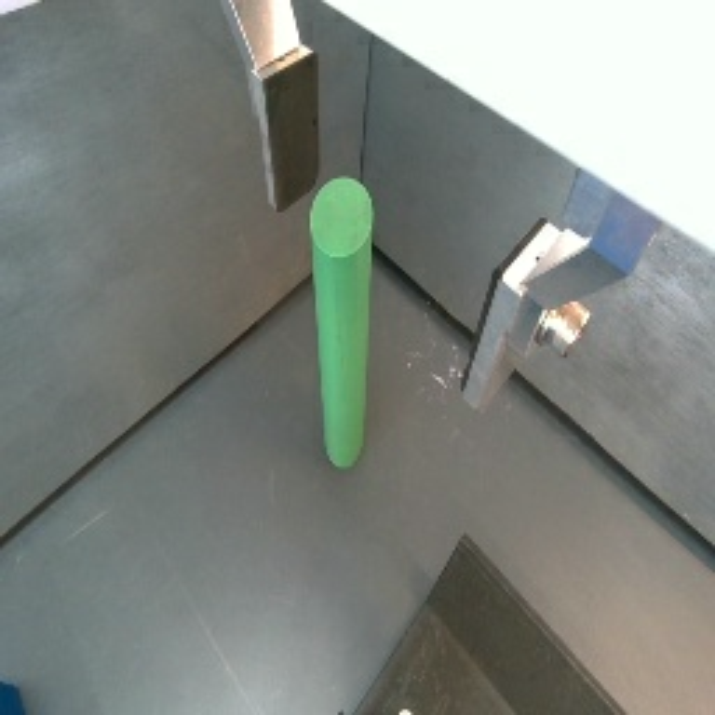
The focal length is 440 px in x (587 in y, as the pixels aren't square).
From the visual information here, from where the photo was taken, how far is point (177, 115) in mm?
325

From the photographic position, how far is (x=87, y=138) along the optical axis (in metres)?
0.296

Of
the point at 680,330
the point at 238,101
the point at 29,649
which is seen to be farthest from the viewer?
the point at 238,101

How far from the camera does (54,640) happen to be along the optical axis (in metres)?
0.258

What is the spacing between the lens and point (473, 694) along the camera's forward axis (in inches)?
9.50

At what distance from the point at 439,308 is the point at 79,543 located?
301 millimetres

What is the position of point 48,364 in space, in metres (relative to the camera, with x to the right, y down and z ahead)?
(-0.201, 0.002, 0.290)

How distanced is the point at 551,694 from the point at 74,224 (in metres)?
0.361

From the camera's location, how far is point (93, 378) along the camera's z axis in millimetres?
304

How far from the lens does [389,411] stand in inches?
13.12

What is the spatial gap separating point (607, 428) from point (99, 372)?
0.359 meters

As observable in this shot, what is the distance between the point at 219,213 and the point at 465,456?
0.234m

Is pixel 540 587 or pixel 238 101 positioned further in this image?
pixel 238 101

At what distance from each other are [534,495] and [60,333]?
1.099ft

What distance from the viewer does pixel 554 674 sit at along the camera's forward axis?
22.5cm

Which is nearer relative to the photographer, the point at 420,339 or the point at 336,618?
the point at 336,618

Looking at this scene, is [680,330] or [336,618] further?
[680,330]

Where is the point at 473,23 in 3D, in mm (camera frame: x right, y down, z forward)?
(21, -44, 75)

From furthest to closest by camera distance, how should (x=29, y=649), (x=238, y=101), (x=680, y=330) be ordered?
(x=238, y=101)
(x=680, y=330)
(x=29, y=649)

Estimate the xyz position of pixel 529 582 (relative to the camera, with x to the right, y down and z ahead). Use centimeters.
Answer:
(11.4, 10.6, 27.5)

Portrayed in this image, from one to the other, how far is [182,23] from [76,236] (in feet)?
0.469

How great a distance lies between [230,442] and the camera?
321mm

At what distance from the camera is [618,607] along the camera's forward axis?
0.268 metres
